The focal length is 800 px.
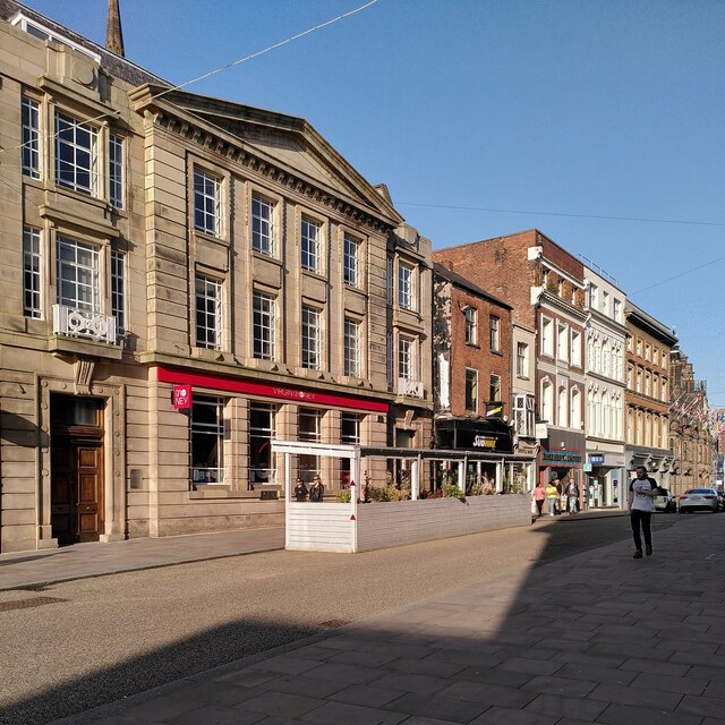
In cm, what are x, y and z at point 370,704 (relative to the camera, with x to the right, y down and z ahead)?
(6, 244, 571)

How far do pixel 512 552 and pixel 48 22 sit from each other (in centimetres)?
1846

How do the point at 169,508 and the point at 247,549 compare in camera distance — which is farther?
the point at 169,508

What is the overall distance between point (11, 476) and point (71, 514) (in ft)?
7.28

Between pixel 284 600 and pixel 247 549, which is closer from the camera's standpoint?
pixel 284 600

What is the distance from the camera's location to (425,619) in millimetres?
8906

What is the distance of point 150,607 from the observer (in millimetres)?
10328

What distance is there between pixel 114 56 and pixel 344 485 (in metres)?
15.4

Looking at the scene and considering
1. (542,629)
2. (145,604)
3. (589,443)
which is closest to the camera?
(542,629)

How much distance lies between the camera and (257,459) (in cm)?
2456

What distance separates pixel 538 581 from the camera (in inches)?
468

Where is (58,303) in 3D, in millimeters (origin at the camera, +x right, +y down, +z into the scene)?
(-7171, -1402, 18828)

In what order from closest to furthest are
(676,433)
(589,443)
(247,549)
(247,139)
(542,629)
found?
(542,629) → (247,549) → (247,139) → (589,443) → (676,433)

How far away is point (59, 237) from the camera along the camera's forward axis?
19031mm

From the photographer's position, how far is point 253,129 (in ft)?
82.4

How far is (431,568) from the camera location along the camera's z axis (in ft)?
46.8

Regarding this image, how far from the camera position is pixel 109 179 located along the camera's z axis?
20438 millimetres

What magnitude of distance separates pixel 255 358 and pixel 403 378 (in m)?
8.81

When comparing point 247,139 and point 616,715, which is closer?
point 616,715

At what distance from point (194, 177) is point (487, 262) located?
2669 cm

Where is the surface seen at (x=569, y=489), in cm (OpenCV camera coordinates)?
(1031, 635, 3981)

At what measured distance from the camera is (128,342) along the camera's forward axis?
2044 centimetres

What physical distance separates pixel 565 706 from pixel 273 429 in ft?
65.5
